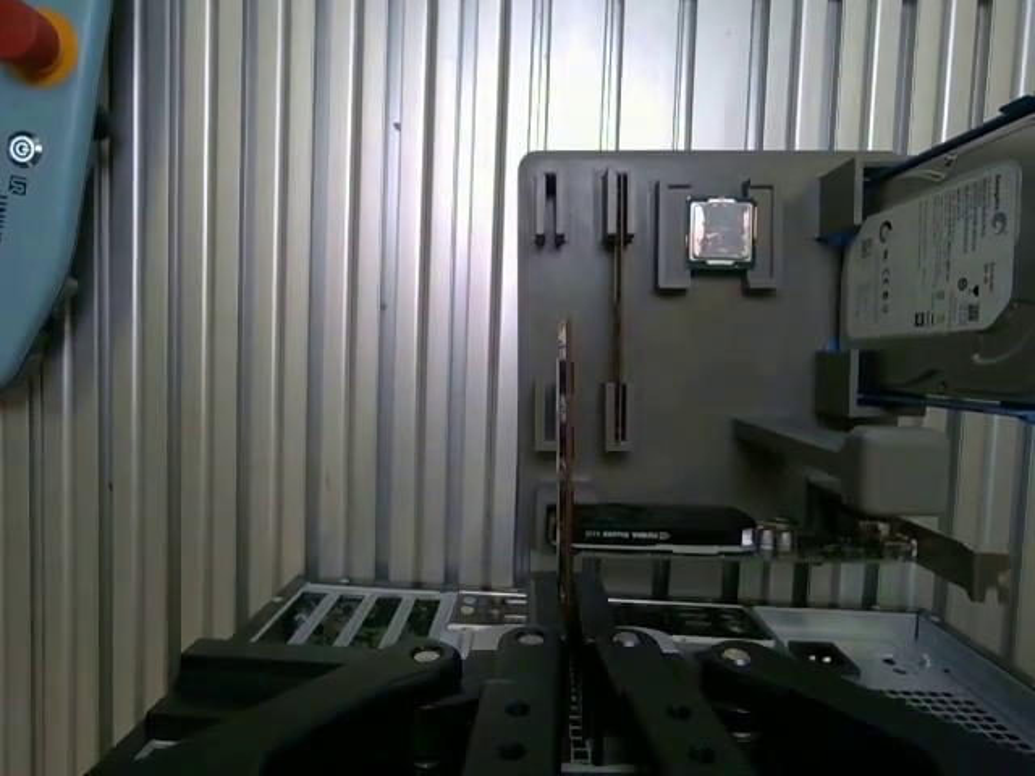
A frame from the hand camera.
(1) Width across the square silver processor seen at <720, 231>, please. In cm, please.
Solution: 3.2 cm
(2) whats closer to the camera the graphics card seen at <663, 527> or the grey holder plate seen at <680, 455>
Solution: the graphics card
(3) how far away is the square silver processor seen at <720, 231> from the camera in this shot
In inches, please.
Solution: 12.8 in
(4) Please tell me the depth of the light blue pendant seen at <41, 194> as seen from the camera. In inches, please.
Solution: 12.1 in
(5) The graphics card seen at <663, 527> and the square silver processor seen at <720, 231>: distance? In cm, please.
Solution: 15.5 cm
